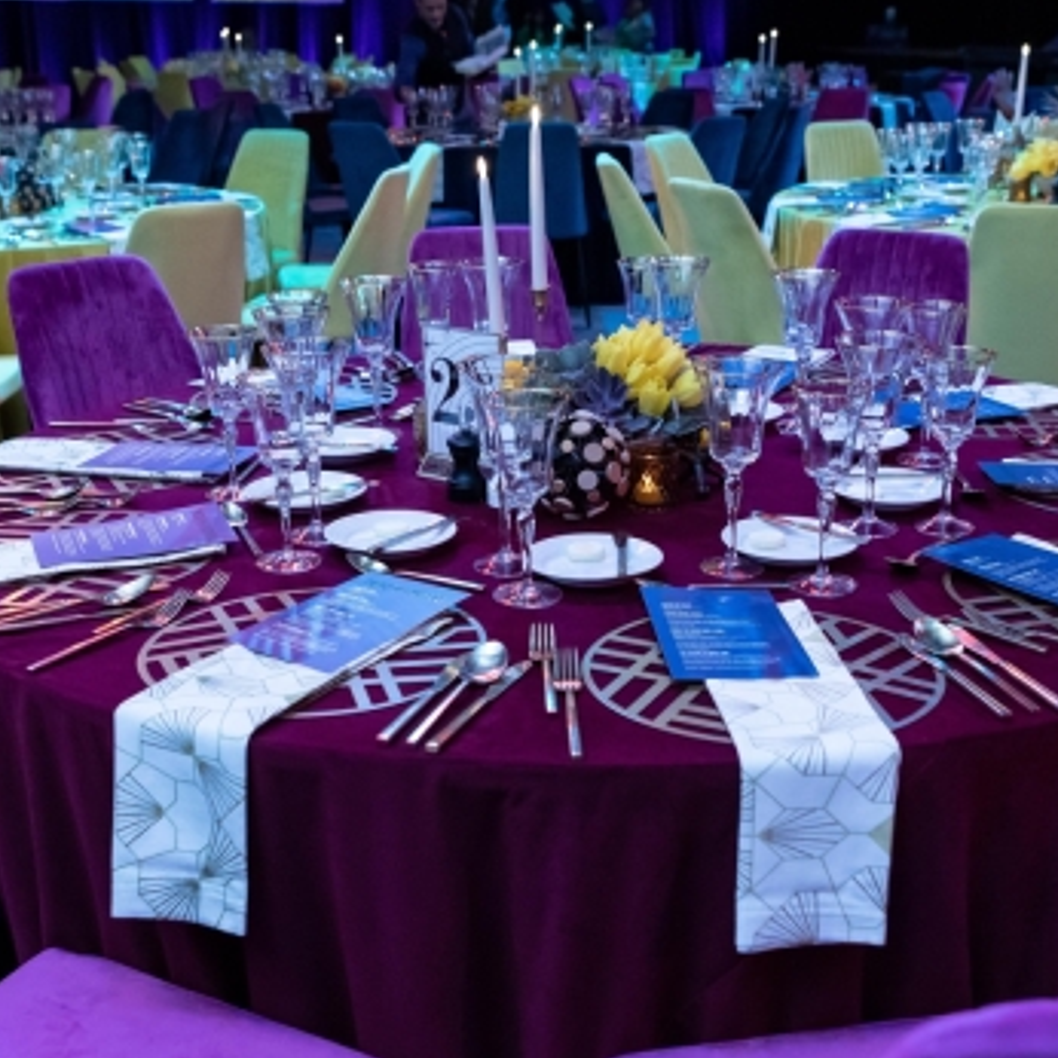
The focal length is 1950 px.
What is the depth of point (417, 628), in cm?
213.3
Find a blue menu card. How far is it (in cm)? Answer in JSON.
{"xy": [1044, 573], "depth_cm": 222.0}
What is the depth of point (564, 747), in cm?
187.4
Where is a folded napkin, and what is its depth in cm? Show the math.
Pixel: (811, 802)
Opposite edges: (799, 603), (817, 943)
Span in the image = sqrt((817 - 799)^2 + (943 - 603)^2) = 340 px
Real span: about 32.8 cm
Depth = focal length * real span / span in the image = 1950 * 32.8 / 340 = 188.1 cm
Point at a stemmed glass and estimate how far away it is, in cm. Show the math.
Pixel: (735, 441)
Opposite edges: (732, 582), (738, 359)
Span in the image = sqrt((738 - 732)^2 + (582 - 359)^2) = 223 px
Real span: about 25.2 cm
Depth = focal length * real span / span in the image = 1950 * 25.2 / 223 = 220.4 cm
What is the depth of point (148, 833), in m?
1.978
